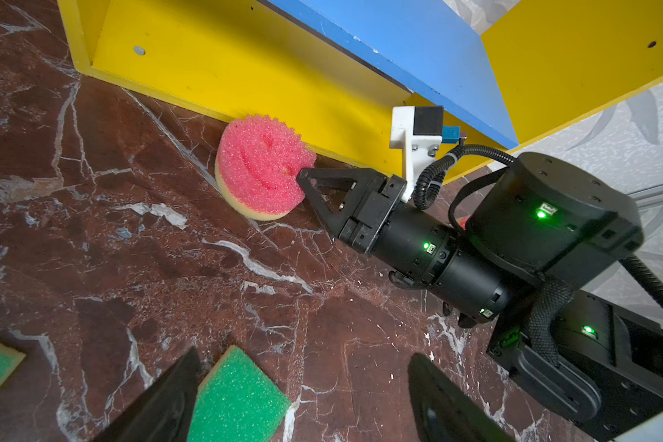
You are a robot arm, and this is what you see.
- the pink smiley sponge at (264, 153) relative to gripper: Left: 3.5 cm / up: 3.1 cm / forward: 19.9 cm
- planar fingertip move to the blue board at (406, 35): Right: 11.3 cm / up: 13.2 cm
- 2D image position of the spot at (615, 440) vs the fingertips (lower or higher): Lower
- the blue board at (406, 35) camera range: 26.4 cm
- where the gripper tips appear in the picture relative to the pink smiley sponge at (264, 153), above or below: Below
